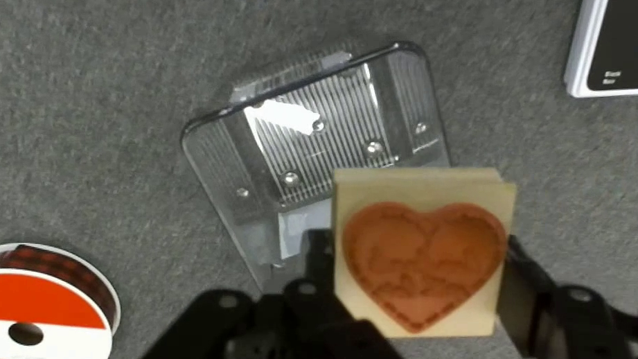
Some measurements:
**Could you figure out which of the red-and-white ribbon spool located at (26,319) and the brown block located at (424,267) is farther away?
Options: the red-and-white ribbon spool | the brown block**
the red-and-white ribbon spool

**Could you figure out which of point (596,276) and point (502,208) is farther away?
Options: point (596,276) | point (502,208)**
point (596,276)

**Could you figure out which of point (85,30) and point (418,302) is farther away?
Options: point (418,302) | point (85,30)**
point (85,30)

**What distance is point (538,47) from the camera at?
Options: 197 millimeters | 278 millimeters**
278 millimeters

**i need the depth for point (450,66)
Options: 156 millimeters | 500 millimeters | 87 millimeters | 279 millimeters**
279 millimeters

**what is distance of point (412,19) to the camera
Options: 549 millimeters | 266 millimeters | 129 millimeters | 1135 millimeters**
266 millimeters

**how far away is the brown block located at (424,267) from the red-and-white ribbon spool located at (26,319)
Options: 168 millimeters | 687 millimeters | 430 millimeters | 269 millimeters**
269 millimeters

